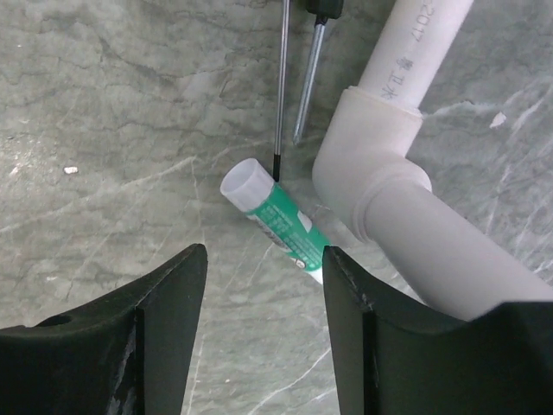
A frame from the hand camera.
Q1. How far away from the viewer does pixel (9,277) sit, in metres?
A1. The camera is 0.156 m from pixel (9,277).

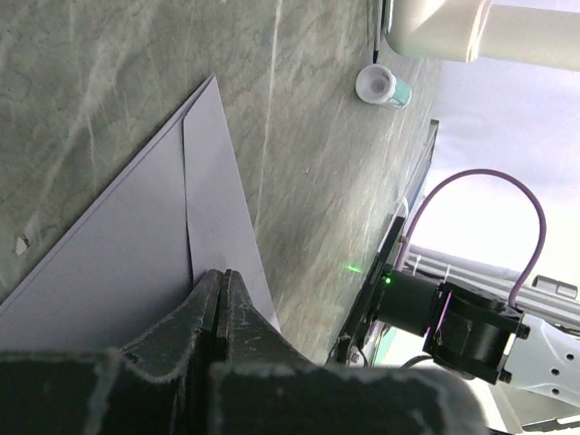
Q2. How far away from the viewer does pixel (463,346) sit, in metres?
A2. The camera is 0.450 m from pixel (463,346).

